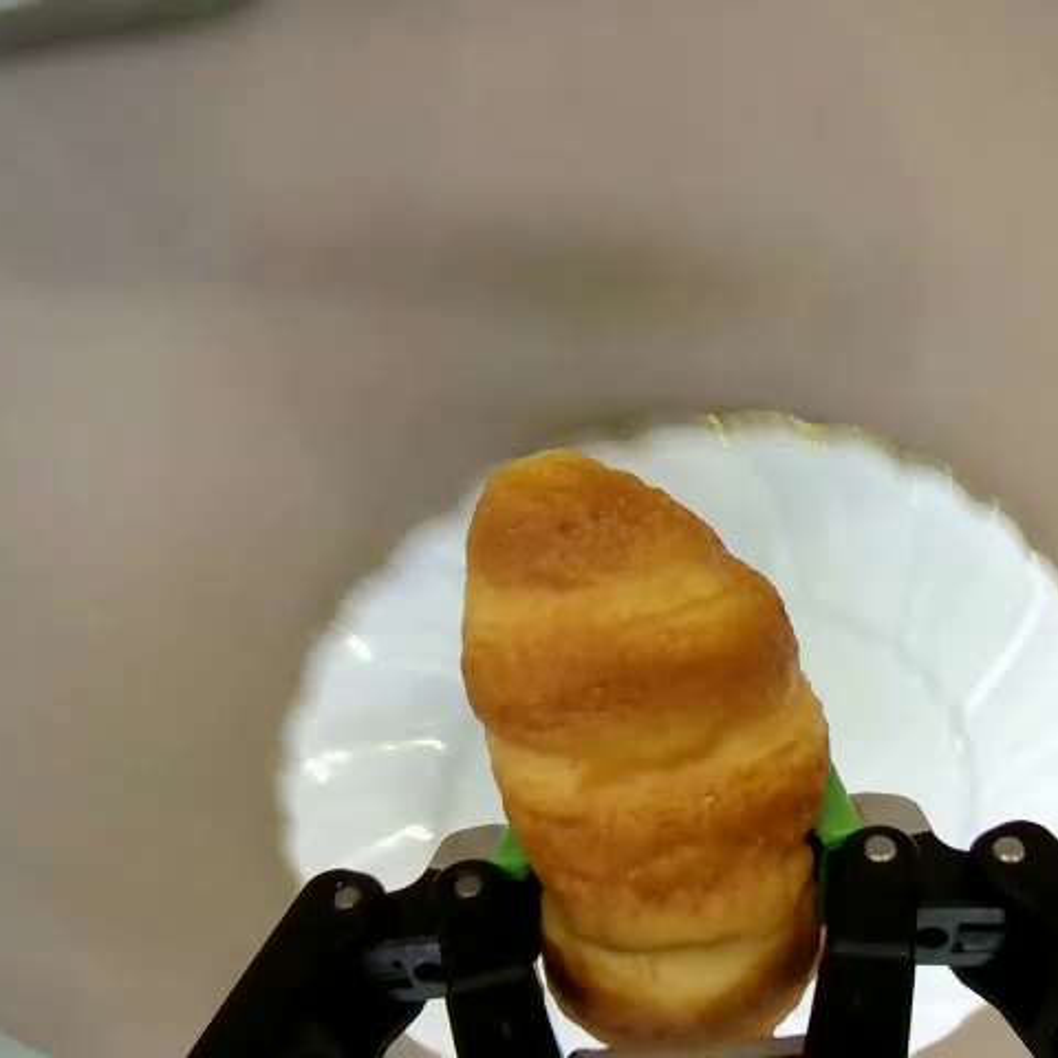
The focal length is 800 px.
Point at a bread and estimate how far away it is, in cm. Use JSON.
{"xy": [649, 710], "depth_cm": 10.0}
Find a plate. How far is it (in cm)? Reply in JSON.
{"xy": [942, 638], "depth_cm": 17.9}
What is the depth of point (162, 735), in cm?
19.7
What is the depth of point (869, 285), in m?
0.166
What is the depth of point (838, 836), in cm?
10.6
